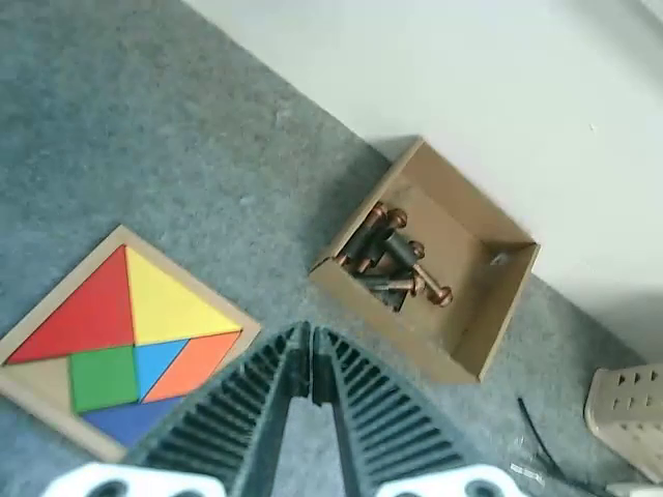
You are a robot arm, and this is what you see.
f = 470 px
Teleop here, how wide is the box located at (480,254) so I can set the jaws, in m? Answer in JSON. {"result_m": 0.156}
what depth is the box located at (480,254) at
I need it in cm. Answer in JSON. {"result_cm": 46.9}
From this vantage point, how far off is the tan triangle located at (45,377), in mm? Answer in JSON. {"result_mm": 278}
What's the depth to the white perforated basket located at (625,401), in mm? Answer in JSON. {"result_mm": 431}
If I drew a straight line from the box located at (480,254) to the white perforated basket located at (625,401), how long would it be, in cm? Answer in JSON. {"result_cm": 18.6}
